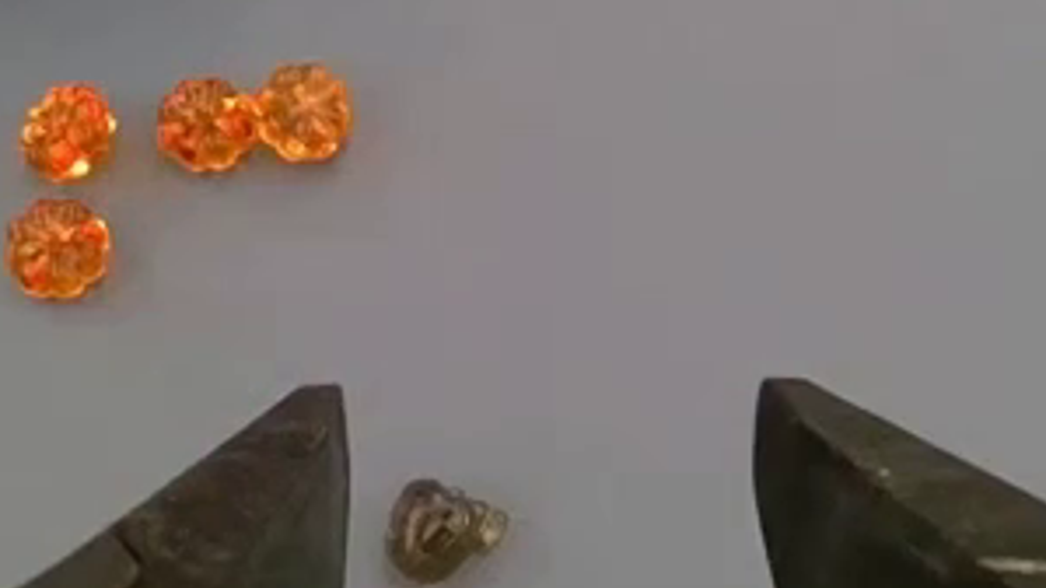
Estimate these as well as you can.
The breadth of the orange translucent pumpkin bead at (61, 232) is about 2.2 cm.
